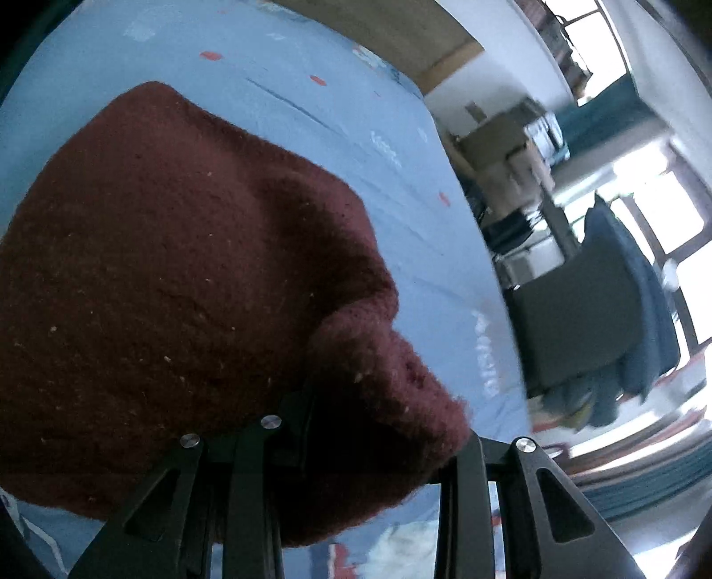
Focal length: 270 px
Tell me if the surface at column 447, row 455 is nearer to the camera than 0.1 metres.
Yep

Say the depth of the surface at column 551, row 180. (Unit: m)
1.35

Please tell me the depth of the surface at column 518, row 323 as seen from the camera. (Unit: m)
0.92

Seen from the camera, which is farther off, the surface at column 531, row 224 or the surface at column 447, row 98?
surface at column 531, row 224

Guess how far the surface at column 573, row 212 is from the lens. (Unit: m)
1.54

